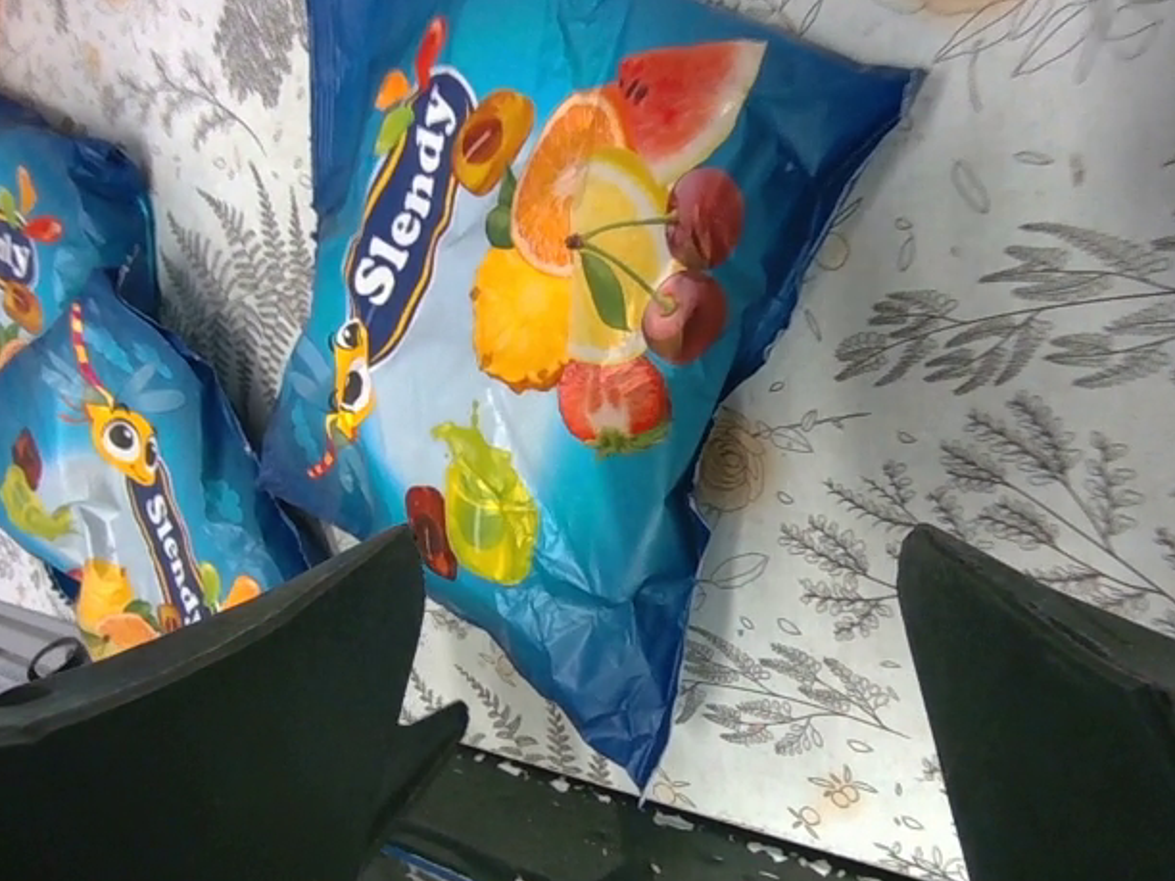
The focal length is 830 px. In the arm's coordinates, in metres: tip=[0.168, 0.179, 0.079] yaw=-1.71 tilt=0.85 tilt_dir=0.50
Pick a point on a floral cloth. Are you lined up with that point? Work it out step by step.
Floral cloth: pixel (1116, 367)
Spot straight below the gripper: (834, 456)
Error right in the picture ≈ 0.062 m
Error up in the picture ≈ 0.028 m
Picture right, in the arm's axes = (cos(yaw), sin(yaw)) = (cos(-1.71), sin(-1.71)) = (-0.139, -0.990)
Picture up, in the arm's axes = (-sin(yaw), cos(yaw)) = (0.990, -0.139)
Move = error right × picture right + error up × picture up = 0.062 × (-0.139, -0.990) + 0.028 × (0.990, -0.139) = (0.019, -0.065) m
Target = tip + move = (0.168, 0.179) + (0.019, -0.065) = (0.187, 0.114) m
Distance to move = √(0.019² + (-0.065)²) = 0.068 m
Lined up (within 0.02 m)? 0.068 ≥ 0.02, so no
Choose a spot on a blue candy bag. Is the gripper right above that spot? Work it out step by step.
Blue candy bag: pixel (598, 146)
Spot straight below the gripper: (834, 456)
Error right in the picture ≈ -0.047 m
Error up in the picture ≈ 0.075 m
Picture right, in the arm's axes = (cos(yaw), sin(yaw)) = (cos(-1.71), sin(-1.71)) = (-0.139, -0.990)
Picture up, in the arm's axes = (-sin(yaw), cos(yaw)) = (0.990, -0.139)
Move = error right × picture right + error up × picture up = -0.047 × (-0.139, -0.990) + 0.075 × (0.990, -0.139) = (0.081, 0.036) m
Target = tip + move = (0.168, 0.179) + (0.081, 0.036) = (0.249, 0.215) m
Distance to move = √(0.081² + 0.036²) = 0.089 m
Lined up (within 0.02 m)? 0.089 ≥ 0.02, so no
